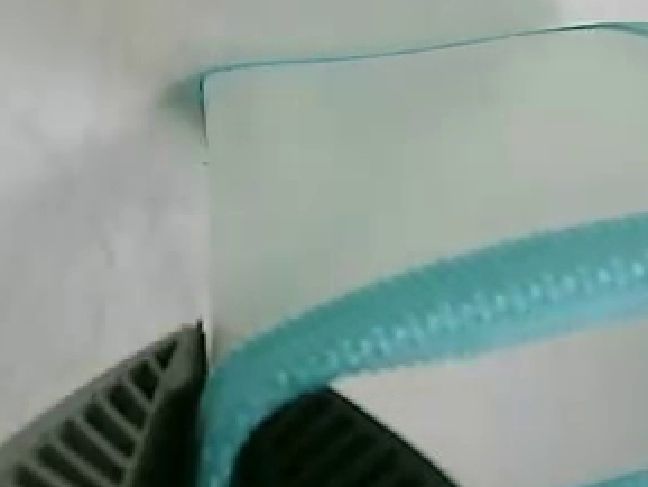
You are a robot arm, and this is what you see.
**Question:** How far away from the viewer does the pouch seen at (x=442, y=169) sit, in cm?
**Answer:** Roughly 25.9 cm from the viewpoint.

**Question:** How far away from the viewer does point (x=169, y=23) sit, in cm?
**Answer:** Roughly 28.6 cm from the viewpoint.

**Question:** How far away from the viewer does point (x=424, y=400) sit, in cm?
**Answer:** Roughly 27.7 cm from the viewpoint.

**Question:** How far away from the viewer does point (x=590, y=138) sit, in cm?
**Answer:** Roughly 26.5 cm from the viewpoint.

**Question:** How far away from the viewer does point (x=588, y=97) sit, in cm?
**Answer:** Roughly 26.7 cm from the viewpoint.

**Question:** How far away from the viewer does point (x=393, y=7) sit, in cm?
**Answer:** Roughly 29.4 cm from the viewpoint.

